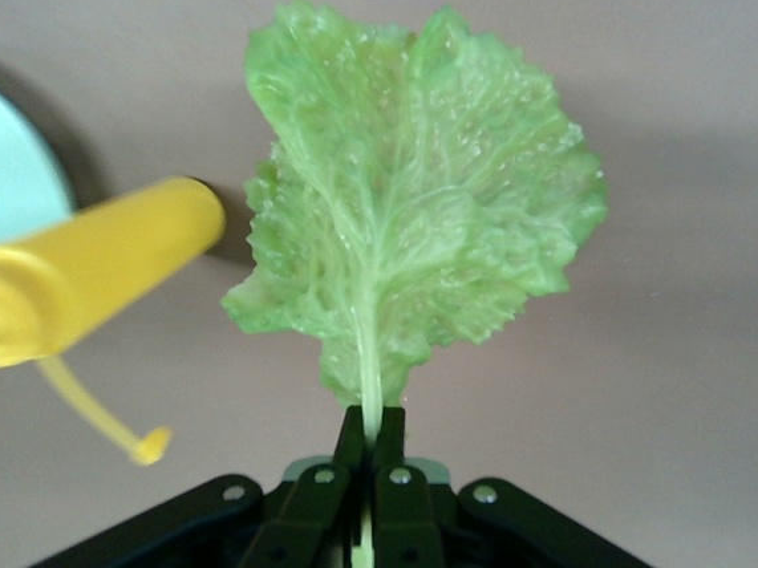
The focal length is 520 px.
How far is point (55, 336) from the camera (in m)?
0.19
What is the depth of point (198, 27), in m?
0.28
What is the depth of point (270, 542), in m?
0.09
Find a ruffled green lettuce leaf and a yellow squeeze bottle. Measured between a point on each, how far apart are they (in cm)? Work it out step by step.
Ruffled green lettuce leaf: at (409, 210), depth ≈ 16.4 cm
Yellow squeeze bottle: at (90, 270), depth ≈ 20.5 cm
Offset across the image ≈ 13.0 cm
Depth offset = 20.5 - 16.4 = 4.1 cm
Total distance = √(offset across the image² + depth offset²) = √(13.0² + 4.1²) = 13.6 cm
